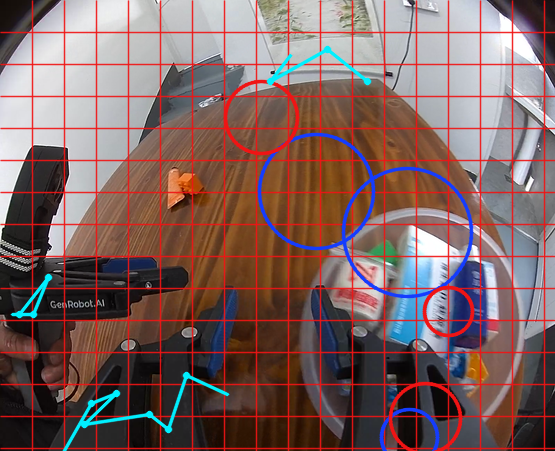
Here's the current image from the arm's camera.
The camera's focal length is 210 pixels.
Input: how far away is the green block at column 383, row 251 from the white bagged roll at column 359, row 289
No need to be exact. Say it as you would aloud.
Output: Two inches.
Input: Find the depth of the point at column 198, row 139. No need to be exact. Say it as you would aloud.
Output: Twenty inches.
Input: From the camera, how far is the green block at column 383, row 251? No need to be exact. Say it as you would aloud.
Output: Six inches.
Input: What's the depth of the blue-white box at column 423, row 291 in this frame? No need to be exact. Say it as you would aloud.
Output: Five inches.
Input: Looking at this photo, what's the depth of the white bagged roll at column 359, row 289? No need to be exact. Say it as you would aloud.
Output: Five inches.
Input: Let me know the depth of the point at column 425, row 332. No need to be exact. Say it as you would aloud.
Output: Four inches.
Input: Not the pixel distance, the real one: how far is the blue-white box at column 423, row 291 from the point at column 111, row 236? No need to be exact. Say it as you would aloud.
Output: Twenty inches.
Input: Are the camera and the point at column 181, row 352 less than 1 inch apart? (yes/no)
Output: No.
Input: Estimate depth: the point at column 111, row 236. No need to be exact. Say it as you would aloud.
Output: Fourteen inches.
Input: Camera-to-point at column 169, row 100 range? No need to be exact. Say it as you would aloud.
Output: Sixty-four inches.
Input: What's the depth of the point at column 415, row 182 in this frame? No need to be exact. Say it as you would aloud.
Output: Nine inches.
